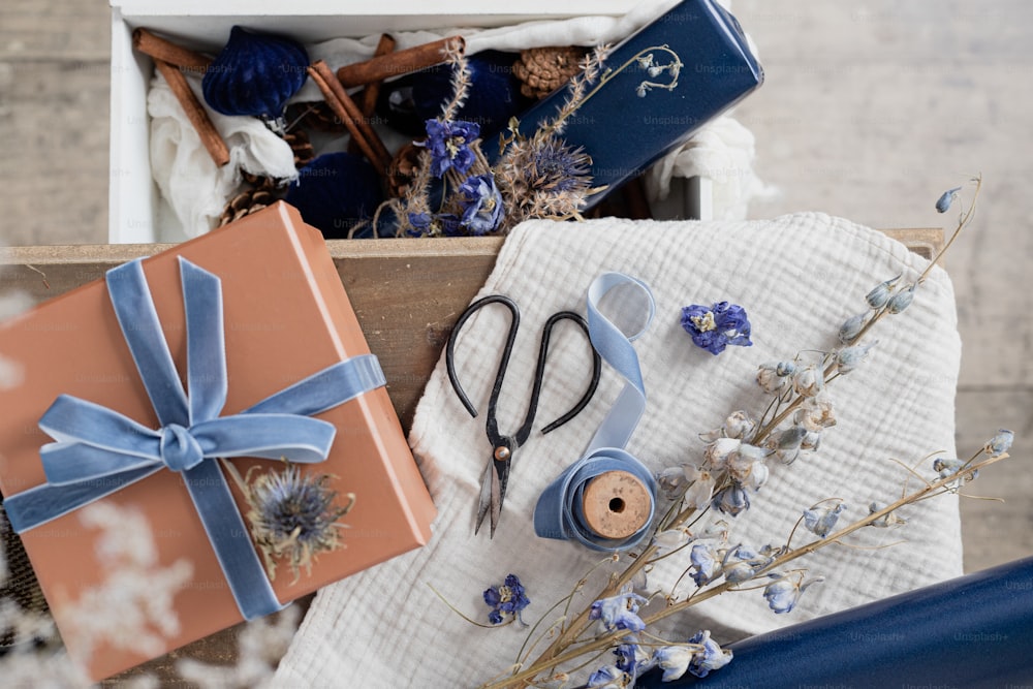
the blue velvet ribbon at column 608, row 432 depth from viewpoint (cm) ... 54.3
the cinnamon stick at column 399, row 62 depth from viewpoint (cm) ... 62.8
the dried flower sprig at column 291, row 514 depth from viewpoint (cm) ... 45.8
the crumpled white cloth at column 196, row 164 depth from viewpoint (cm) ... 65.4
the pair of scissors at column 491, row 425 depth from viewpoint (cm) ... 54.9
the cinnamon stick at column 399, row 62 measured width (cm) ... 1.3
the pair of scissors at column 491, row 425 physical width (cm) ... 6.4
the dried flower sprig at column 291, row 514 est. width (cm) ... 5.6
